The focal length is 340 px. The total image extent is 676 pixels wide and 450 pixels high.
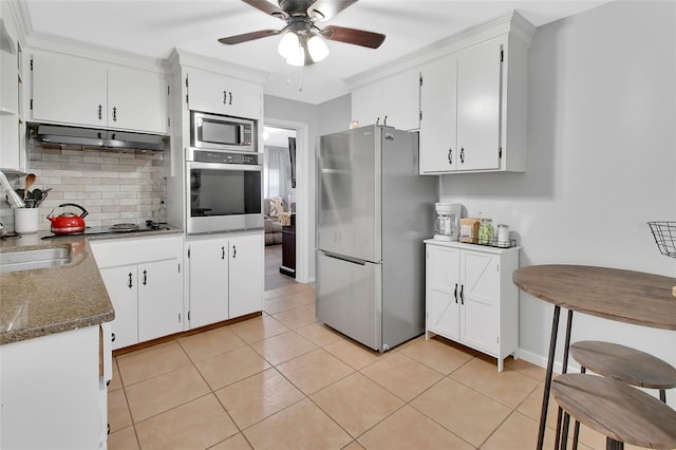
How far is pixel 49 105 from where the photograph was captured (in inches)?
101

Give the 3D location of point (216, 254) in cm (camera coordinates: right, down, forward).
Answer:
(-111, 26, 313)

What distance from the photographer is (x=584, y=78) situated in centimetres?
224

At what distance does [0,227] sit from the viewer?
7.56 feet

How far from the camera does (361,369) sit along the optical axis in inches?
97.9

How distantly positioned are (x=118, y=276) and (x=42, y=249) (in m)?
0.60

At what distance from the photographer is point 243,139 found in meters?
3.25

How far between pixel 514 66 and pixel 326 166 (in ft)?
5.20

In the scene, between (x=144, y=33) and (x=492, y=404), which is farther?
(x=144, y=33)

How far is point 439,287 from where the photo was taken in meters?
2.81

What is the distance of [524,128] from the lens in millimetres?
2484

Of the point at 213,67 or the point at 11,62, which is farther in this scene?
the point at 213,67

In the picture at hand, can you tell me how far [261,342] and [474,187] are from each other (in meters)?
2.21

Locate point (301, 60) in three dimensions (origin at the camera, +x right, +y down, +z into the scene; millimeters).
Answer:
(-217, -980, 2049)

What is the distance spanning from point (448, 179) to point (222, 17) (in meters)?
2.13

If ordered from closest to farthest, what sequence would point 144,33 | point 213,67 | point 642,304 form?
point 642,304, point 144,33, point 213,67

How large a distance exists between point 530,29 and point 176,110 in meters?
2.85

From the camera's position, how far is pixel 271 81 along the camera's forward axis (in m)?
3.61

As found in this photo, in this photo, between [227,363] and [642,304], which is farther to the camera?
[227,363]

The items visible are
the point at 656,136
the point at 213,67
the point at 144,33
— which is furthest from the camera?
the point at 213,67

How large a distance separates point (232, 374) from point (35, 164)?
90.9 inches

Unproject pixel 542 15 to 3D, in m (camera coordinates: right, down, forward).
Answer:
(1.35, -1.38, 2.27)

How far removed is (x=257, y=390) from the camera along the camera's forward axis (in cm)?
221
